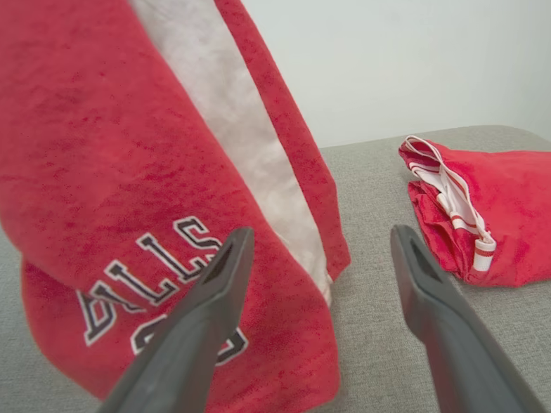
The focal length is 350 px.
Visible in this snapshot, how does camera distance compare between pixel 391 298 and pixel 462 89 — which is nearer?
pixel 391 298

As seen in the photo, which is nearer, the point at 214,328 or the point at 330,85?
the point at 214,328

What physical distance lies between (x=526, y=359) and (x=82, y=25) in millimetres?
255

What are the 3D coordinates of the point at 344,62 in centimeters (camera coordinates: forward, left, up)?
(62.3, -12.5, 26.1)

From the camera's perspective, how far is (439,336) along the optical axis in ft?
0.226

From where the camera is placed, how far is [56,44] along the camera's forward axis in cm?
11.7

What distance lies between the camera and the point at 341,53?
0.616m

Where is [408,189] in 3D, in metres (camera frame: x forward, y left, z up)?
(0.328, -0.133, 0.018)

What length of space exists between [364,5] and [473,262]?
1.743 ft

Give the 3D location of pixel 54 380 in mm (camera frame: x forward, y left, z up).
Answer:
(239, 144, -114)

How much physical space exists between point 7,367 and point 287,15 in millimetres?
589

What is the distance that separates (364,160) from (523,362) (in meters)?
0.292

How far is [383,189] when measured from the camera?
0.344 meters

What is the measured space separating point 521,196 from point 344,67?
0.458 m

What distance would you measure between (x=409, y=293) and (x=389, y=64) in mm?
630

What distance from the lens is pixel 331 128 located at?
2.228 feet

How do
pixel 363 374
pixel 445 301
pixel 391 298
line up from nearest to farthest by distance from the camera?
pixel 445 301 < pixel 363 374 < pixel 391 298

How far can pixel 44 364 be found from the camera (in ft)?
0.822

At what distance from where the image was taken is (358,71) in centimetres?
62.8

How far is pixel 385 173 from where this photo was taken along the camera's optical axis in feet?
1.229

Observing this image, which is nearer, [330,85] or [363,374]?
[363,374]

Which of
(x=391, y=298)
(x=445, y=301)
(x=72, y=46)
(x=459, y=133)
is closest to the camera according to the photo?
(x=445, y=301)

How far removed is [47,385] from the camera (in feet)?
0.777
